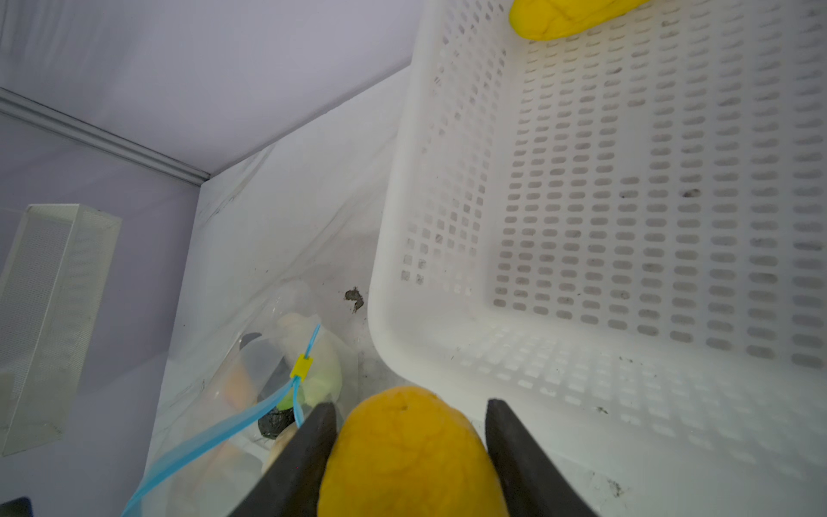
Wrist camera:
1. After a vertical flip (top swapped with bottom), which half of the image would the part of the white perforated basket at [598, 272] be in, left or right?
Right
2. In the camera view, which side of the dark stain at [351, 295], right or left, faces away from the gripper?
Left
